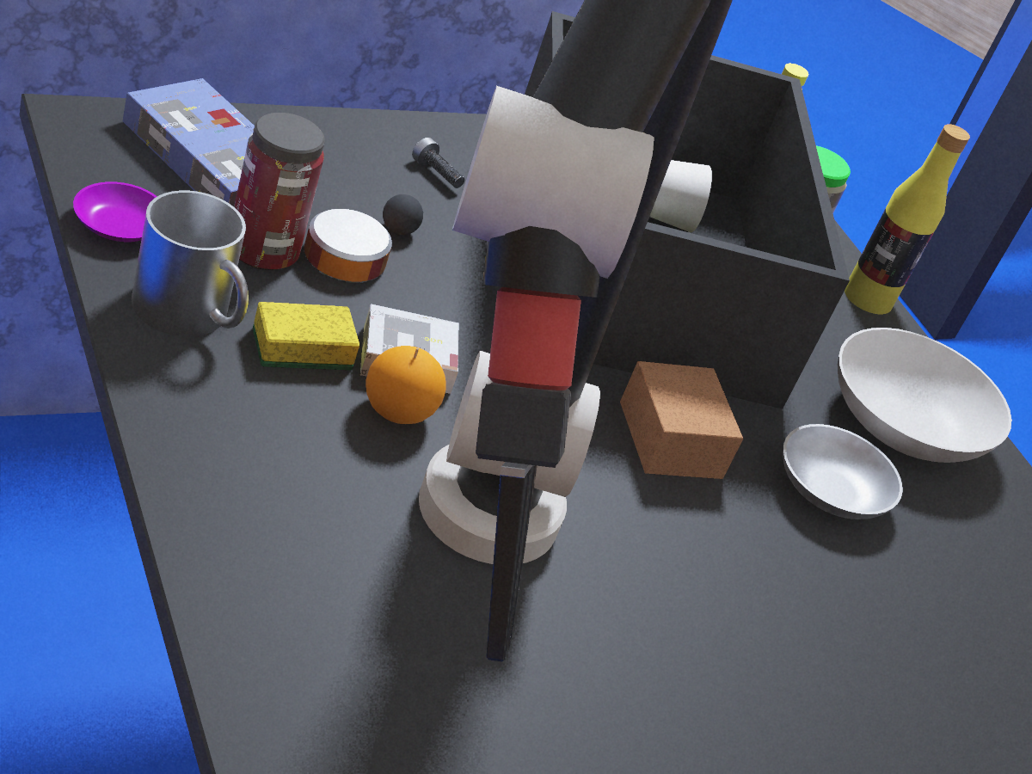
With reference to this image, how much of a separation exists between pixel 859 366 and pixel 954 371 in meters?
0.108

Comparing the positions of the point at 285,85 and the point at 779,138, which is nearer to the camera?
the point at 779,138

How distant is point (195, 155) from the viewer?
163.8cm

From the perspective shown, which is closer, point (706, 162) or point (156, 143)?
point (156, 143)

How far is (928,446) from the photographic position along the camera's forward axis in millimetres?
1597

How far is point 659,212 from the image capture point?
1.825 meters

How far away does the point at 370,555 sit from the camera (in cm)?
133.9

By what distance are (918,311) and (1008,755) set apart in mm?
2102

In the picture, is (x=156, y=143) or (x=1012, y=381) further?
(x=1012, y=381)

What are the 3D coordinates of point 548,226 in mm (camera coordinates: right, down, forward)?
(20, -100, 999)

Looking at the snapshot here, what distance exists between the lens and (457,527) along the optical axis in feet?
4.434

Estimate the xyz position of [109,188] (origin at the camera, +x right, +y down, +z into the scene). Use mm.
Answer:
(-402, -196, 1591)

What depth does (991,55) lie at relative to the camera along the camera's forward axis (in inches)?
142.46

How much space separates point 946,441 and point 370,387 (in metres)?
0.636

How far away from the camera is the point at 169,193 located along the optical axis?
4.814ft

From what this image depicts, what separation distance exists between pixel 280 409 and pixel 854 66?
123.97 inches

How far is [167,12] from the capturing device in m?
2.059
